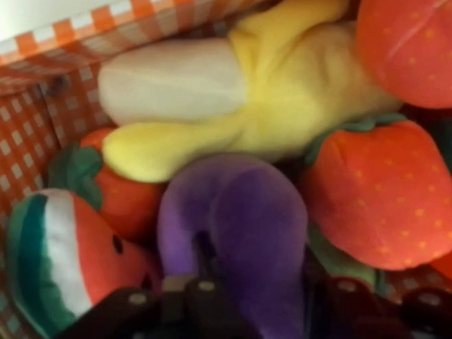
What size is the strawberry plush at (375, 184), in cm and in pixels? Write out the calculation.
Physical span ≈ 5.7 cm
Edges: (354, 132), (409, 268)
Span in pixels = √((409 − 354)² + (268 − 132)²) = 147 px
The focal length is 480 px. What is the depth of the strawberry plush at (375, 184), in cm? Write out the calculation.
Depth = focal length × physical span / span in pixels = 480 × 5.7 / 147 = 18.6 cm
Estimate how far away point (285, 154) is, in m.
0.197
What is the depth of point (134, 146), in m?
0.191
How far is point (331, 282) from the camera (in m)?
0.128
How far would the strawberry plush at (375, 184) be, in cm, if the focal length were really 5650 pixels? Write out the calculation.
Depth = focal length × physical span / span in pixels = 5650 × 5.7 / 147 = 219.1 cm
